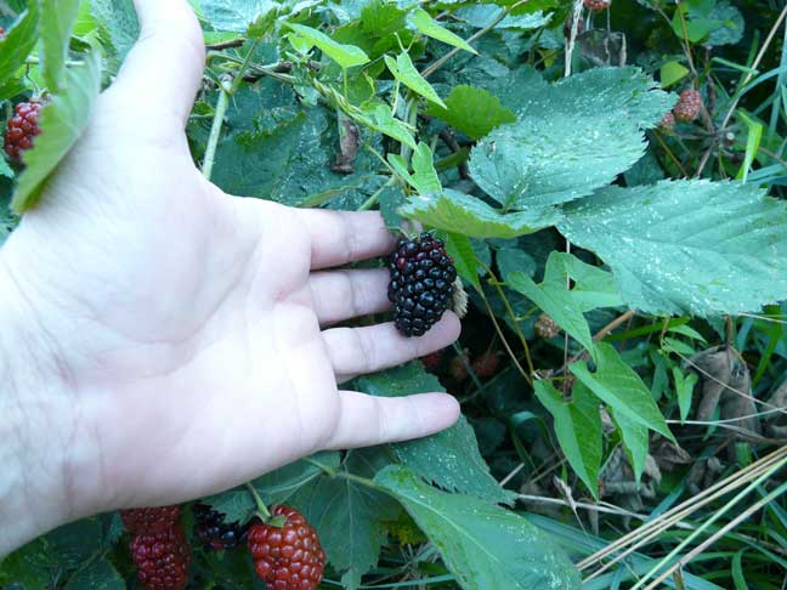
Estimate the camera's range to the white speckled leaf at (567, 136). About 30.9 centimeters
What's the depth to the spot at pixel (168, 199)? About 26.9 centimeters
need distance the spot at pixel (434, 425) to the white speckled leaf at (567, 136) About 9.6 centimeters
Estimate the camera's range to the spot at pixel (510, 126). About 31.7 centimeters
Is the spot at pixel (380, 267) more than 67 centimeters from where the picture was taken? No
